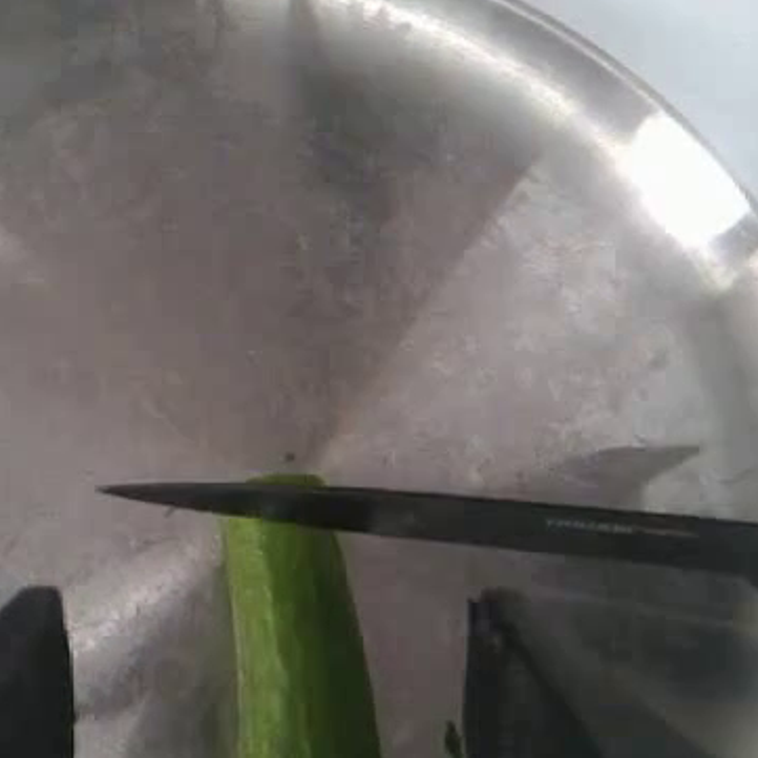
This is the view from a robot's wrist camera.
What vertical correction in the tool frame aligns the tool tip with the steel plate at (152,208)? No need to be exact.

up 3 cm

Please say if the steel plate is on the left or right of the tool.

left

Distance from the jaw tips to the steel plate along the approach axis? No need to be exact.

14 cm

